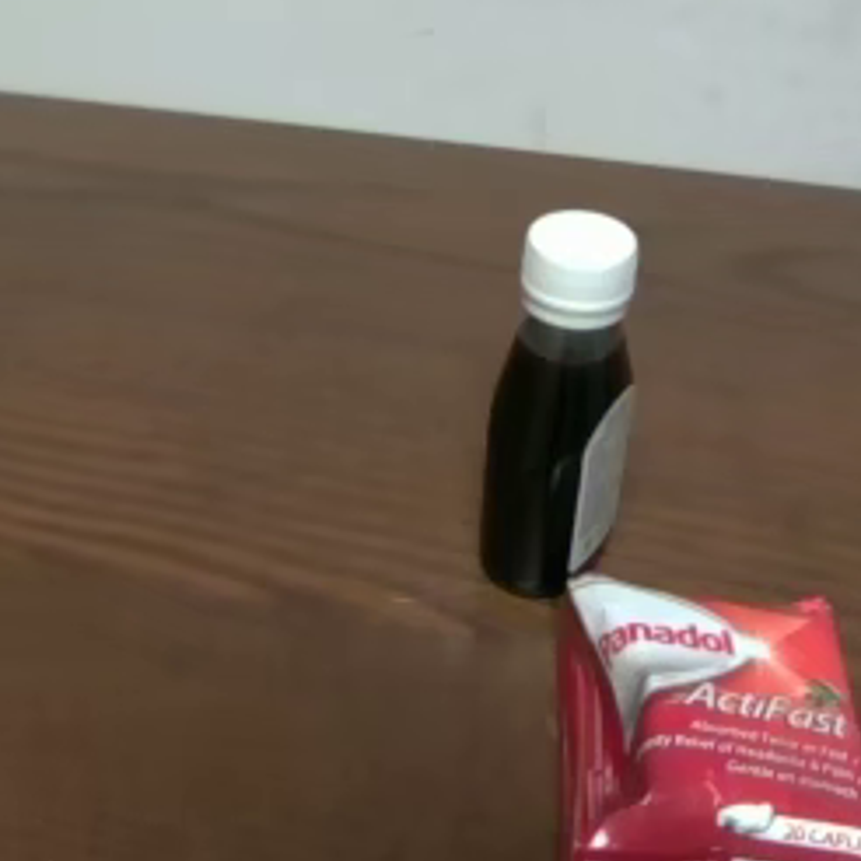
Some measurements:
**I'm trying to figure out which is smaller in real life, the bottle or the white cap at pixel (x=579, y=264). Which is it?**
the white cap

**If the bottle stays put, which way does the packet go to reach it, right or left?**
left

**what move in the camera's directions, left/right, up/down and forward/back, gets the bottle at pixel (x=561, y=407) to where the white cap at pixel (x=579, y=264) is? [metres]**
0.003 meters right, then 0.038 meters up, then 0.018 meters back

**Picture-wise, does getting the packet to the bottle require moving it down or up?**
up

